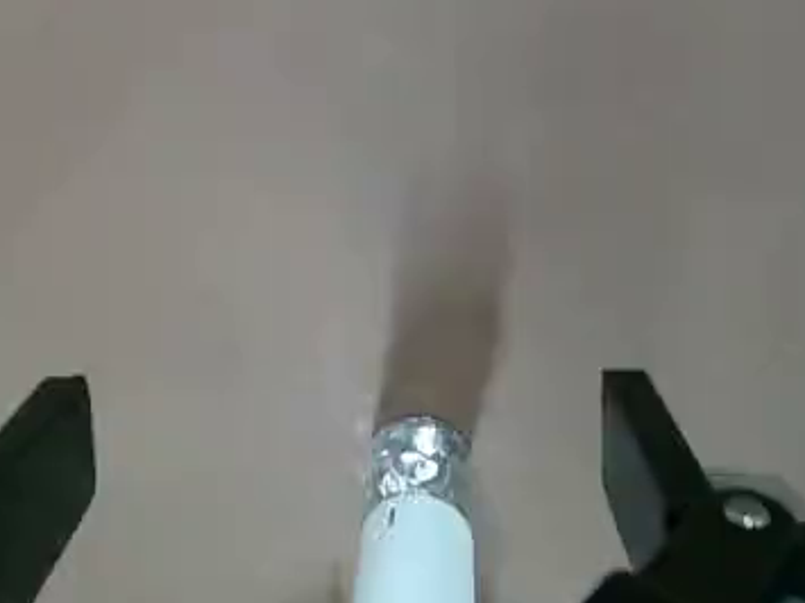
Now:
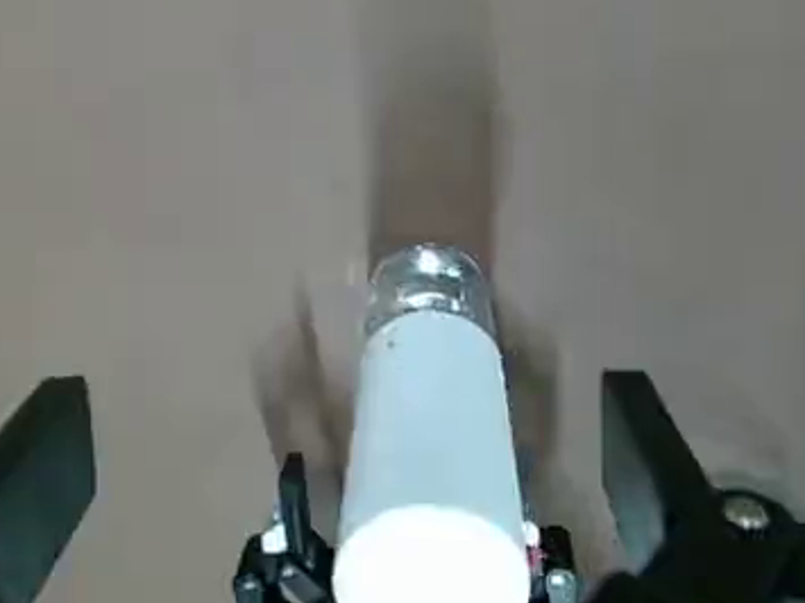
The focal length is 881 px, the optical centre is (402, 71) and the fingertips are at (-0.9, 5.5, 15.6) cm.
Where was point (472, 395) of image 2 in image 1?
[449, 589]
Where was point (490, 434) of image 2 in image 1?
out of view
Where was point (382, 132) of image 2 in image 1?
[397, 295]
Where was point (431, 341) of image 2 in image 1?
[421, 528]
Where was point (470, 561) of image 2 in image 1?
out of view
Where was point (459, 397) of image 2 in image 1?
[439, 592]
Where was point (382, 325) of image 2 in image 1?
[381, 499]
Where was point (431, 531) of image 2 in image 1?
out of view
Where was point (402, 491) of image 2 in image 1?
out of view
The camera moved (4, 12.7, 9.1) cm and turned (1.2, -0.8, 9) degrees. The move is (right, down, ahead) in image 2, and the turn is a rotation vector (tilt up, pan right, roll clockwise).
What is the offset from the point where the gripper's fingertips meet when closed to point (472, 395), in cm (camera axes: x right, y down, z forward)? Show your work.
Same point in image 1: (449, 589)
Lens distortion: small
With the camera's turn undone = (449, 589) rotated by (-1.2, 0.8, -9) degrees = (545, 600)
Shift in y = 600 - 395 = 205 px
Pixels from centre = 600 - 71 = 529 px
Depth = (focal length * move down - pixels from centre * move ahead) / shift = (881 * 12.7 - 529 * 9.1) / 205 = (11188.7 - 4813.9) / 205 = 6374.8 / 205 = 31.1 cm
Right of the camera = (x - centre x) * depth / focal length = (472 - 402) * 31.1 / 881 = 2.5 cm
Down from the camera = (y - centre y) * depth / focal length = (395 - 71) * 31.1 / 881 = 11.4 cm
Offset = (right, down, depth) - fingertips = (2.5, 11.4, 31.1) - (-0.9, 5.5, 15.6) = (3.4, 5.9, 15.5) cm
Between the fingers? no
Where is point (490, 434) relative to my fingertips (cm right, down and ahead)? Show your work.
Same point in image 1: out of view, so can't triangulate
Depth by eye ~ 28.6 cm
Right of the camera = (x - centre x) * depth / focal length = (490 - 402) * 28.6 / 881 = 2.9 cm
Down from the camera = (y - centre y) * depth / focal length = (434 - 71) * 28.6 / 881 = 11.8 cm
Offset = (right, down, depth) - fingertips = (2.9, 11.8, 28.6) - (-0.9, 5.5, 15.6) = (3.8, 6.3, 13.0) cm
Between the fingers? no
